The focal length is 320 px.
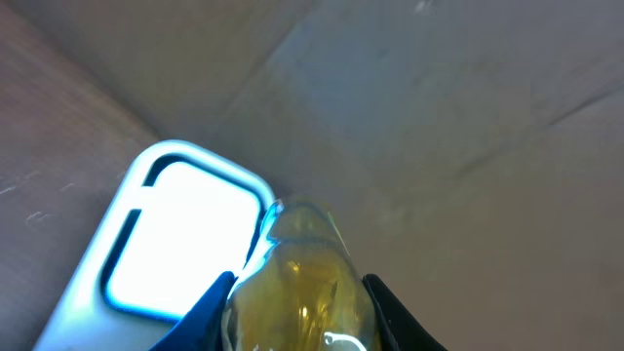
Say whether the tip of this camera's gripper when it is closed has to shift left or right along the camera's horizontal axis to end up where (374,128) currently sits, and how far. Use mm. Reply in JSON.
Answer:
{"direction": "right", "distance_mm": 44}

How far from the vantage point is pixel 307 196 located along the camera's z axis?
0.26 meters

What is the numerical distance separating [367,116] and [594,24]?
0.387 feet

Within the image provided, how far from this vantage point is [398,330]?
0.06 meters

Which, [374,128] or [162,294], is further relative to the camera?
[374,128]

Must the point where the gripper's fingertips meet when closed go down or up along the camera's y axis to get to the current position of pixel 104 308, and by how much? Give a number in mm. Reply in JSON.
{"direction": "down", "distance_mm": 23}

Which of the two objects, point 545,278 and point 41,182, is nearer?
point 41,182

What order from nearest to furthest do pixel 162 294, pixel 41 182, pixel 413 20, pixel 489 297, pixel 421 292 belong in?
pixel 162 294
pixel 413 20
pixel 41 182
pixel 489 297
pixel 421 292

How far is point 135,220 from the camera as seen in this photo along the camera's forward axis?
15.0cm

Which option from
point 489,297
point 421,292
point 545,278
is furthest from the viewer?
point 421,292

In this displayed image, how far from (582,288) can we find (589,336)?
0.05 m

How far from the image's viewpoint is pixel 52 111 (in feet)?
0.73

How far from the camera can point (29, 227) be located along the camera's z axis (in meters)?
0.18

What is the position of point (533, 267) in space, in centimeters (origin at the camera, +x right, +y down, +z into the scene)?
(16.1, 6.7, 22.5)

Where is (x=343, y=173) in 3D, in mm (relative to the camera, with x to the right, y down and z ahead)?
(26, -1, 239)

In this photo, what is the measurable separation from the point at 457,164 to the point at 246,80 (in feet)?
0.51

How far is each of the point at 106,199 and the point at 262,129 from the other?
0.391ft

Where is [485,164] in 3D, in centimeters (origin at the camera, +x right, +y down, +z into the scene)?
(11.1, -0.6, 19.9)

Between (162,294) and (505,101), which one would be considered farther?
(505,101)

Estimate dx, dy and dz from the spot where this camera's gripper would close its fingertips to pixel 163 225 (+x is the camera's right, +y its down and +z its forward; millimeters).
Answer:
(-72, -9, 61)

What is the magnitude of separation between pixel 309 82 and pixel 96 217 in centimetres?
16.7

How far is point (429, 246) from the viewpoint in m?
0.25

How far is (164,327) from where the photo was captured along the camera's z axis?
0.478 ft

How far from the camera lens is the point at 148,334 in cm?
14.2

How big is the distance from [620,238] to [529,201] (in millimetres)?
56

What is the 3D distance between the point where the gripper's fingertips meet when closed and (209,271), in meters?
0.09

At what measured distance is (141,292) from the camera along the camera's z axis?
144 mm
